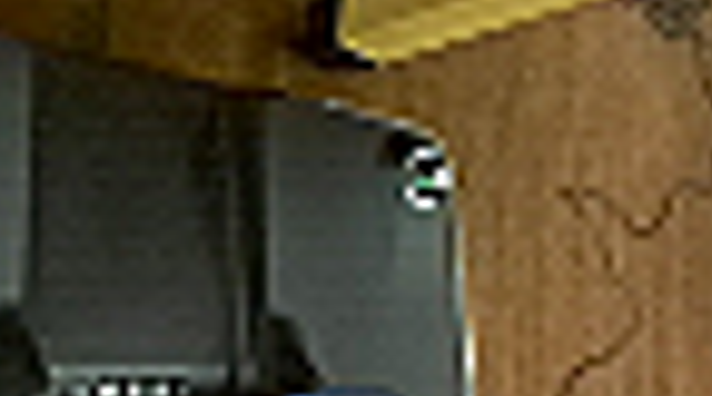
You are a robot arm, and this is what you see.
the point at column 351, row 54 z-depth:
108.2 centimeters
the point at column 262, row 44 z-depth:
104.5 centimeters
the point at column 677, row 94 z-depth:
175.6 centimeters
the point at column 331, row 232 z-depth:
73.4 centimeters
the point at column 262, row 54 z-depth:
104.4 centimeters
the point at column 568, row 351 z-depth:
143.0 centimeters
